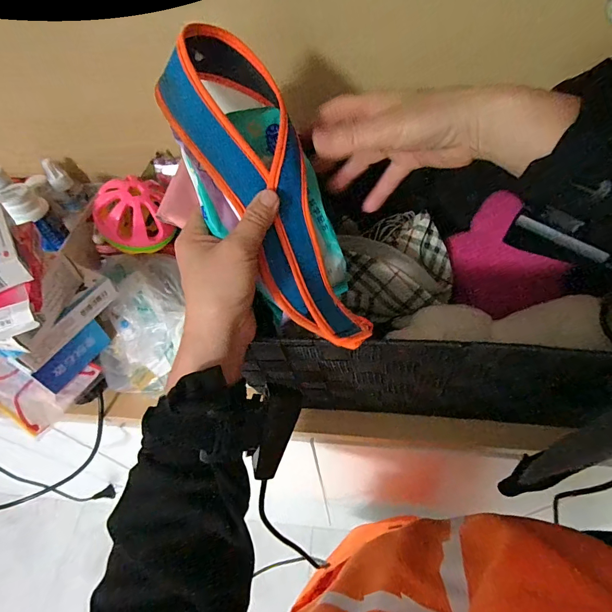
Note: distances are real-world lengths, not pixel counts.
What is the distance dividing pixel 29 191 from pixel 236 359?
373 millimetres

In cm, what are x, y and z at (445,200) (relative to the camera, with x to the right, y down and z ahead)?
(19.2, -14.4, 52.4)

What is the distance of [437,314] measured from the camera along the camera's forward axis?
0.452 metres

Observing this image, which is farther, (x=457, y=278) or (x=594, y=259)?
(x=457, y=278)

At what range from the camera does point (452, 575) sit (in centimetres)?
24.3

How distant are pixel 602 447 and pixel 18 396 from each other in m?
0.593

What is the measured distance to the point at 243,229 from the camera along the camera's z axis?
0.282m

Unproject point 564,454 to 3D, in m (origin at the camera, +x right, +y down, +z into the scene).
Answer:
(0.237, 0.136, 0.349)

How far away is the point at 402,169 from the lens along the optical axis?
35.4 cm

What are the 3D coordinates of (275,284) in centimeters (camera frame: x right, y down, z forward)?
(-2.5, -1.7, 31.3)

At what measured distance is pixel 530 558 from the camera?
21.2cm

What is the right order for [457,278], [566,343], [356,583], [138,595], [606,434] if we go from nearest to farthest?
[138,595] < [356,583] < [606,434] < [566,343] < [457,278]

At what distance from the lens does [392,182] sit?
1.187 feet

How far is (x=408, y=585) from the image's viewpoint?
0.243m

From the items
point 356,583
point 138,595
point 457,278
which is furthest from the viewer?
point 457,278

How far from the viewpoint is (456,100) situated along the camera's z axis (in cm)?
27.0

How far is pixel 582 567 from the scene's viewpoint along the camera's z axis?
0.212 m

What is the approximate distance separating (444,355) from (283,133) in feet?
0.707

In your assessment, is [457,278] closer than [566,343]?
No

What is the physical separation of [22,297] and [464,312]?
45.3 centimetres

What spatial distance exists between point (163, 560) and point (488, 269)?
1.388ft

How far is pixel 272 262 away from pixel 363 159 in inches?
5.63

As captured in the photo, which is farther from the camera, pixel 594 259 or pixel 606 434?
pixel 606 434
